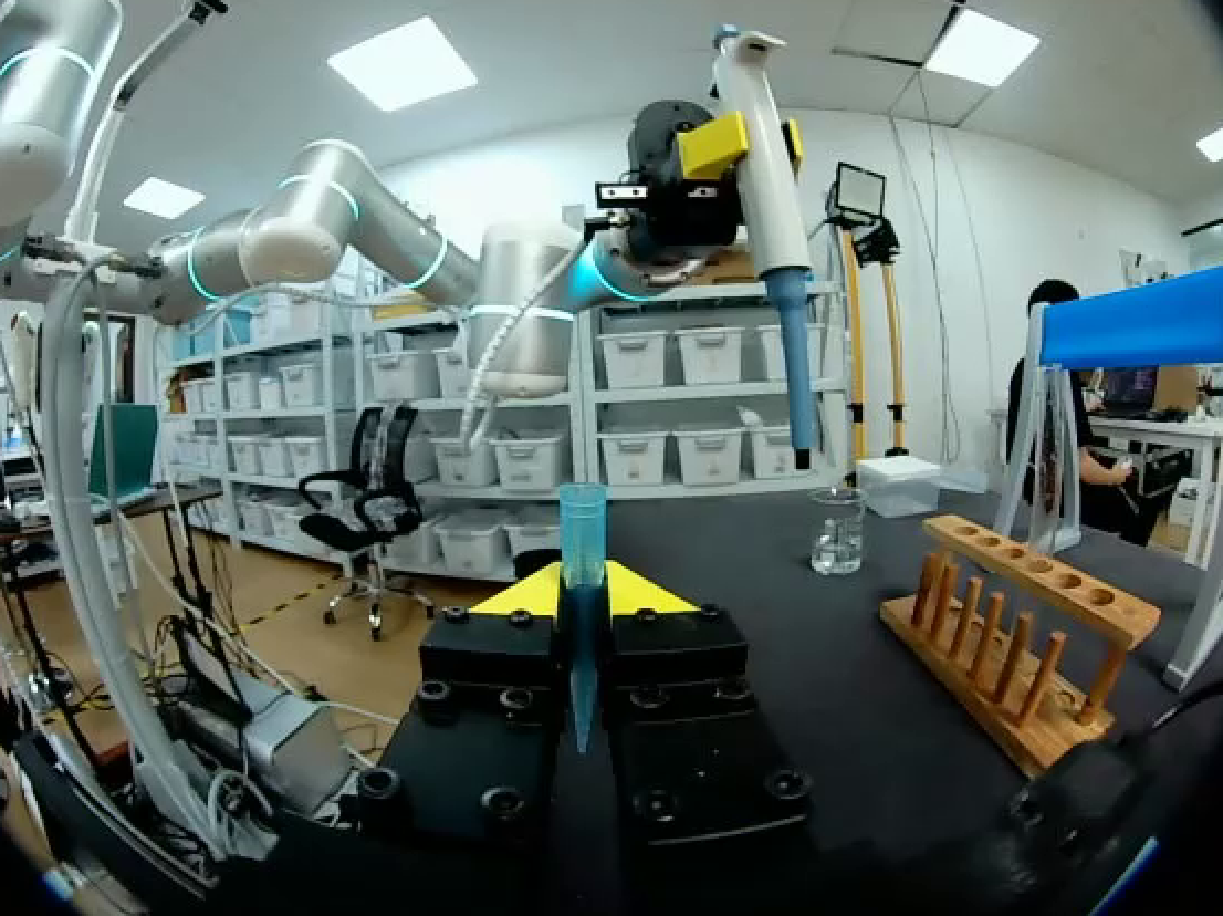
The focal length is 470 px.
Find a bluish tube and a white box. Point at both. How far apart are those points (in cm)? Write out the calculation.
Bluish tube: at (786, 284), depth ≈ 18.3 cm
White box: at (633, 357), depth ≈ 195.9 cm
Difference in the image plane ≈ 16.5 cm
Depth difference = 195.9 - 18.3 = 177.6 cm
Straight-line distance = sqrt(difference in the image plane^2 + depth difference^2) = sqrt(16.5^2 + 177.6^2) = 178.4 cm
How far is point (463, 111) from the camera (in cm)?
233.9
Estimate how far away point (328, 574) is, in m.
2.24
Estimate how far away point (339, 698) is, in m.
1.16
